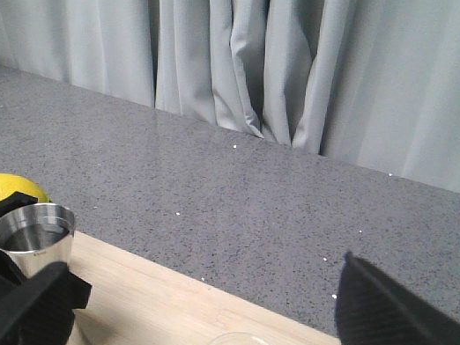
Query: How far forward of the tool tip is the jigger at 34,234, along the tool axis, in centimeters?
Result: approx. 13.7 centimeters
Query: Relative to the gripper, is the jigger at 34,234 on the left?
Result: yep
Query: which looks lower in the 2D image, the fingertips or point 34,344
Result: point 34,344
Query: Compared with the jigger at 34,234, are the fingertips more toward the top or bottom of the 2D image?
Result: bottom
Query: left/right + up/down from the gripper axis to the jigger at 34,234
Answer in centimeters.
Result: left by 10.6 centimeters, down by 5.7 centimeters
